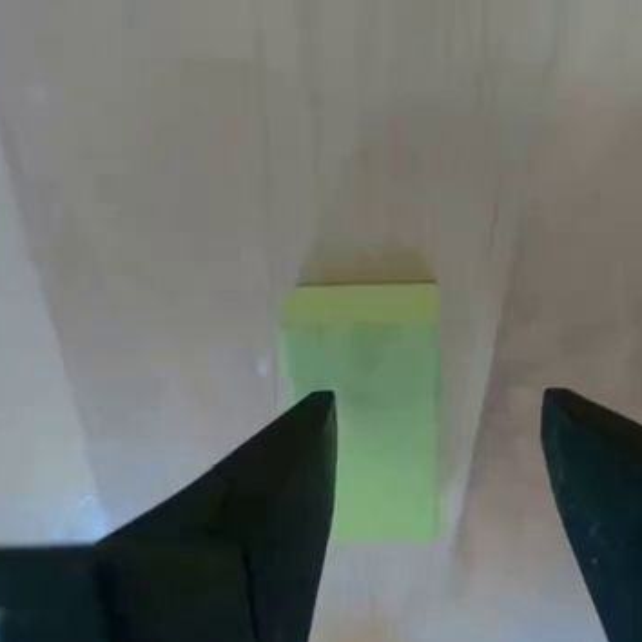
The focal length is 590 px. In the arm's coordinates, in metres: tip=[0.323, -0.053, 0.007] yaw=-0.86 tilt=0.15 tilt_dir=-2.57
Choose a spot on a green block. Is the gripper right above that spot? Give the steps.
Green block: at (369, 416)
Where the gripper would land: (436, 415)
Gap right in the picture: about -0.013 m
Gap up in the picture: about -0.001 m
Picture right, in the arm's axes = (cos(yaw), sin(yaw)) = (cos(-0.86), sin(-0.86)) = (0.652, -0.758)
Picture up, in the arm's axes = (-sin(yaw), cos(yaw)) = (0.758, 0.652)
Move = gap right * picture right + gap up * picture up = -0.013 * (0.652, -0.758) + (-0.001) * (0.758, 0.652) = (-0.009, 0.009) m
Target = tip + move = (0.323, -0.053) + (-0.009, 0.009) = (0.314, -0.044) m
Distance to move = sqrt((-0.009)^2 + 0.009^2) = 0.013 m
Lined up (within 0.02 m)? 0.013 < 0.02, so yes
